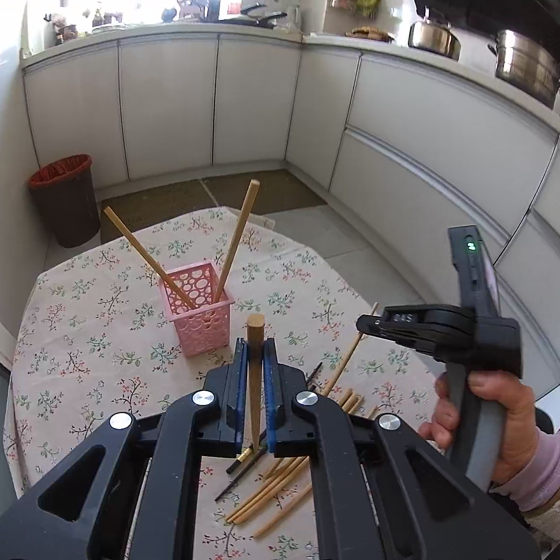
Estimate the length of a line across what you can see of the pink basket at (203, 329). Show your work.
Actual span ≈ 11.6 cm
Edge pixels: (187, 265), (212, 349)
Apparent span = sqrt((212 - 187)^2 + (349 - 265)^2) = 88 px
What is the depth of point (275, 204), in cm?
113.4
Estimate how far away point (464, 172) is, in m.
0.517
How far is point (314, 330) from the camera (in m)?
0.398
